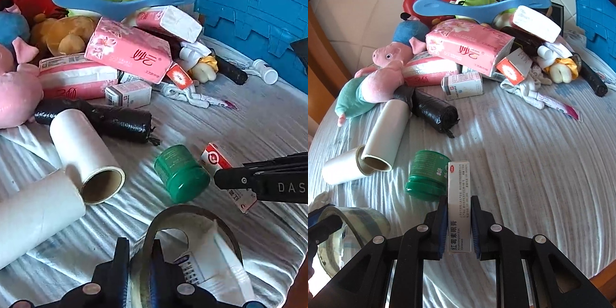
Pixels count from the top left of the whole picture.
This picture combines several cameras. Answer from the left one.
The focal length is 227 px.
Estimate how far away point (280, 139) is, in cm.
31.0
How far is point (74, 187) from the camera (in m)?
0.166
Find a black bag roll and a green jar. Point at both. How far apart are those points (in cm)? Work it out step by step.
Black bag roll: at (115, 118), depth ~ 24.8 cm
Green jar: at (181, 173), depth ~ 19.3 cm
Gap across the image ~ 9.1 cm
Depth gap = 24.8 - 19.3 = 5.5 cm
Distance = sqrt(gap across the image**2 + depth gap**2) = sqrt(9.1**2 + 5.5**2) = 10.6 cm
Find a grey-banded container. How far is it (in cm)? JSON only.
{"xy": [196, 215], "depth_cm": 14.4}
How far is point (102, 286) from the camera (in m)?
0.081
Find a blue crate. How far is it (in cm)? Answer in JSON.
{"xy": [284, 24], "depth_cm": 36.5}
